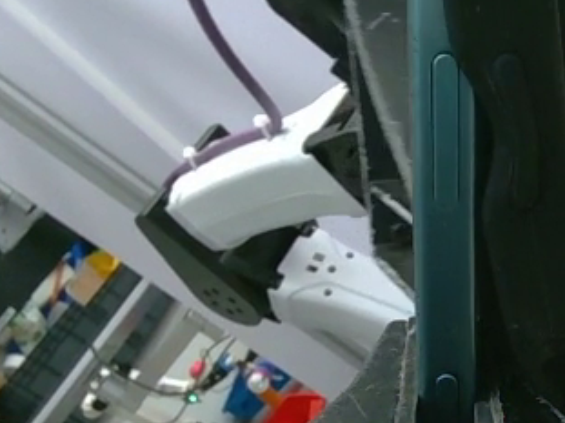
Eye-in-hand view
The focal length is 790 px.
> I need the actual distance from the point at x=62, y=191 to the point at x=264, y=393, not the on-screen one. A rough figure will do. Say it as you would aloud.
twenty-six inches
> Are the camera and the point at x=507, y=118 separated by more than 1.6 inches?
yes
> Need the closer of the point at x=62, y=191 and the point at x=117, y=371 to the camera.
the point at x=62, y=191
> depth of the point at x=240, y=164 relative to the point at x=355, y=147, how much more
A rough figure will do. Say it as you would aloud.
four inches
